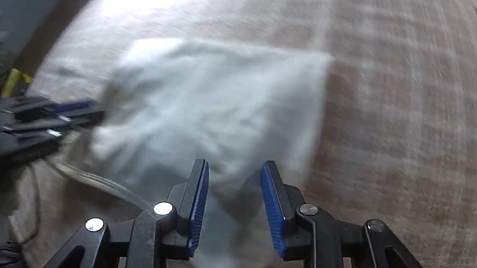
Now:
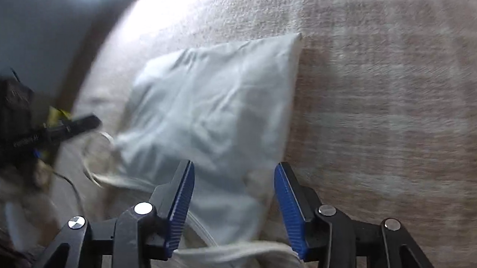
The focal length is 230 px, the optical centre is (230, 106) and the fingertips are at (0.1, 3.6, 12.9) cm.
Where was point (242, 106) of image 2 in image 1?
[265, 124]
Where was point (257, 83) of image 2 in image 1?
[286, 101]
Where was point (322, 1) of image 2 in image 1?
[351, 28]
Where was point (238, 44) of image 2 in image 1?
[261, 50]
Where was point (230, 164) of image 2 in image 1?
[242, 189]
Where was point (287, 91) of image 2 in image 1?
[318, 117]
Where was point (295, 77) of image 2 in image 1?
[324, 103]
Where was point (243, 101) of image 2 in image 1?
[267, 118]
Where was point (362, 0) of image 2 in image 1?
[391, 39]
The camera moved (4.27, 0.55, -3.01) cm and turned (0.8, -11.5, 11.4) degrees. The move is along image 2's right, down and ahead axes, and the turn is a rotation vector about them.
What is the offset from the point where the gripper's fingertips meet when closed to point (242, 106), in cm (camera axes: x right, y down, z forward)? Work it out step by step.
Match in image 1: (265, 124)
Lens distortion: small
Without the rotation = (265, 124) rotated by (-0.8, 11.5, -11.4) degrees = (318, 116)
Parallax in x = 318 - 242 = 76 px
Pixels from centre = 318 - 230 = 88 px
Depth = (focal length × move right - pixels from centre × move ahead) / parallax = (230 × 4.27 - 88 × (-3.01)) / 76 = (982.1 - (-264.88)) / 76 = 1246.98 / 76 = 16.4 cm
Right of the camera = (x - centre x) × depth / focal length = (242 - 230) × 16.4 / 230 = 0.9 cm
Down from the camera = (y - centre y) × depth / focal length = (106 - 106) × 16.4 / 230 = 0.0 cm
Offset = (right, down, depth) - fingertips = (0.9, 0.0, 16.4) - (0.1, 3.6, 12.9) = (0.8, -3.6, 3.5) cm
Between the fingers? no
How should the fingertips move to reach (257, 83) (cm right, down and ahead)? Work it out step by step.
Match in image 1: (286, 101)
Lens distortion: small
Without the rotation = (286, 101) rotated by (-0.8, 11.5, -11.4) degrees = (336, 87)
Parallax in x = 336 - 257 = 79 px
Pixels from centre = 336 - 230 = 106 px
Depth = (focal length × move right - pixels from centre × move ahead) / parallax = (230 × 4.27 - 106 × (-3.01)) / 79 = (982.1 - (-319.06)) / 79 = 1301.16 / 79 = 16.5 cm
Right of the camera = (x - centre x) × depth / focal length = (257 - 230) × 16.5 / 230 = 1.9 cm
Down from the camera = (y - centre y) × depth / focal length = (83 - 106) × 16.5 / 230 = -1.6 cm
Offset = (right, down, depth) - fingertips = (1.9, -1.6, 16.5) - (0.1, 3.6, 12.9) = (1.8, -5.2, 3.6) cm
Between the fingers? no
